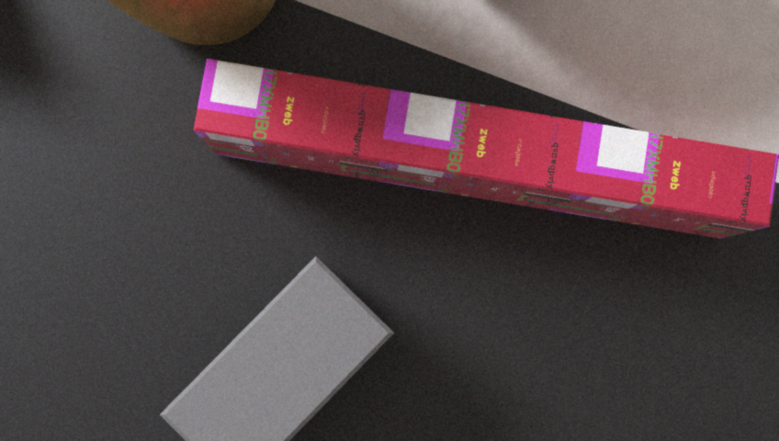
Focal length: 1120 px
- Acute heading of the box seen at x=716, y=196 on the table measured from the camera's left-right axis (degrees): 9
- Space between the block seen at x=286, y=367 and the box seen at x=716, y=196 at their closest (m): 0.033
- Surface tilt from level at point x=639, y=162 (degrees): 0
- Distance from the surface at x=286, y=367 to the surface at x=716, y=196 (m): 0.146
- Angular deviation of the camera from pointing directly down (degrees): 5
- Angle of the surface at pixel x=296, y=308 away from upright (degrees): 90
